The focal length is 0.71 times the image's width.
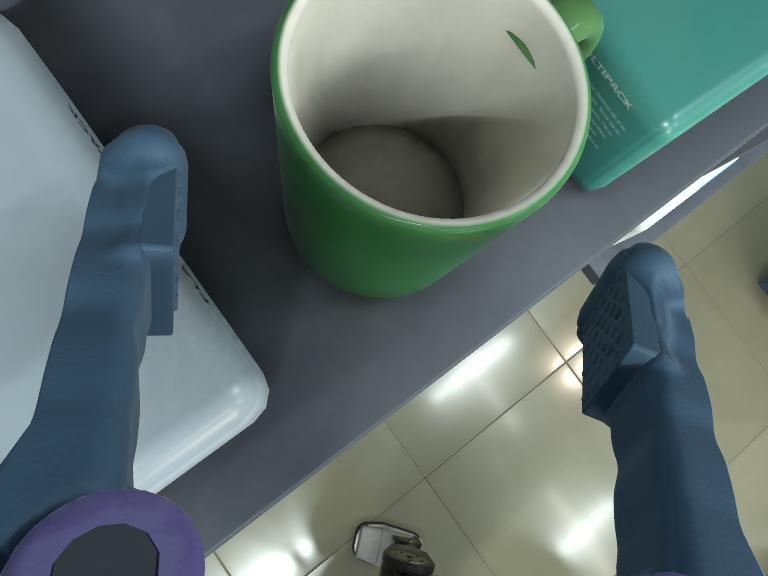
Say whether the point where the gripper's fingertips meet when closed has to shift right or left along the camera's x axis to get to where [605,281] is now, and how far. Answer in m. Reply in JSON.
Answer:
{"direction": "right", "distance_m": 0.050}

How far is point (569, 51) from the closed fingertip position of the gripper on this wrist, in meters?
0.065

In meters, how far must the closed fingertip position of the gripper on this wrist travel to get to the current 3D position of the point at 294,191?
0.036

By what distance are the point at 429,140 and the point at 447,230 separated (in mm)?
111

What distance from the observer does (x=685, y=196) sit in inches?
29.30

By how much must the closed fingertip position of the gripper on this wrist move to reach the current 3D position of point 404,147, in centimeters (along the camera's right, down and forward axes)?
(0.4, -4.5, 8.9)

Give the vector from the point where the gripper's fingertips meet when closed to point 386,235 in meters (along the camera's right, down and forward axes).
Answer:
(-0.004, 0.000, -0.003)

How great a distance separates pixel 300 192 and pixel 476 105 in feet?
0.257

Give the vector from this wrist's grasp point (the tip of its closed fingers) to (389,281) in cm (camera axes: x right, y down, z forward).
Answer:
(-0.2, 1.1, 4.5)

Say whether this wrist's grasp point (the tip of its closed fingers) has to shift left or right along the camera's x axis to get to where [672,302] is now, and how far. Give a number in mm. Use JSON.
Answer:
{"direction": "right", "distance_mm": 60}

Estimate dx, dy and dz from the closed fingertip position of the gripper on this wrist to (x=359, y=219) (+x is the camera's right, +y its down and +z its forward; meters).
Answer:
(-0.010, -0.003, -0.006)

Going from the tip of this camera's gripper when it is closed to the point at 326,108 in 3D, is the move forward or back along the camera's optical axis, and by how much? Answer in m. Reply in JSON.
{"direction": "forward", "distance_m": 0.061}

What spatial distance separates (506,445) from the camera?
5.693ft

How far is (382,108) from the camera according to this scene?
213 mm

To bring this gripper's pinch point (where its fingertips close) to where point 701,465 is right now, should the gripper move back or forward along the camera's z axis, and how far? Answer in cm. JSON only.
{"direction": "back", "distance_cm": 5.0}

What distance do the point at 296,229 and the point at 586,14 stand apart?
0.357 feet

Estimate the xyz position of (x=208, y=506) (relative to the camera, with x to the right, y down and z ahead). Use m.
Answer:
(-0.062, 0.077, 0.192)

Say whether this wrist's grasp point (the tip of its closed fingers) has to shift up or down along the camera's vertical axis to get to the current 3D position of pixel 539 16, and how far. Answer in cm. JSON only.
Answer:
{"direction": "up", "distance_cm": 5.9}

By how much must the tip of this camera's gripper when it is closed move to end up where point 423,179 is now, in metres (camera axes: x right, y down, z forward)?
(0.012, -0.031, 0.088)

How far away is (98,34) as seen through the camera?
0.721 ft
